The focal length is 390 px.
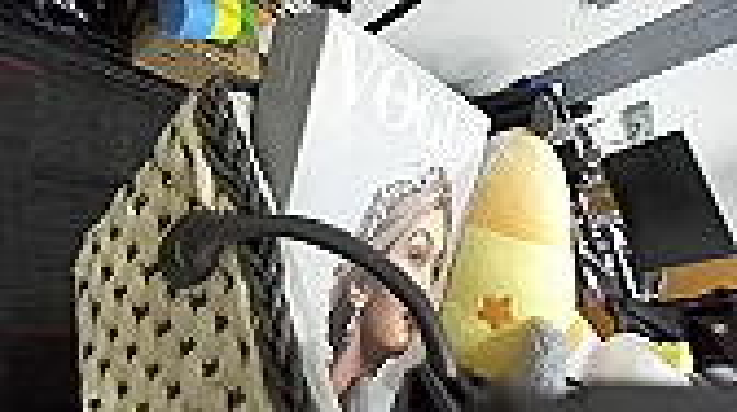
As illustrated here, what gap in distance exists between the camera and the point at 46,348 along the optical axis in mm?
882

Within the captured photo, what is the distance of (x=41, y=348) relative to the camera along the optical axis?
2.876ft

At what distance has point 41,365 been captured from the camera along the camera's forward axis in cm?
86.9

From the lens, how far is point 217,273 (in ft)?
0.502

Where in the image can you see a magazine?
(375, 164)

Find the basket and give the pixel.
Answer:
(164, 317)
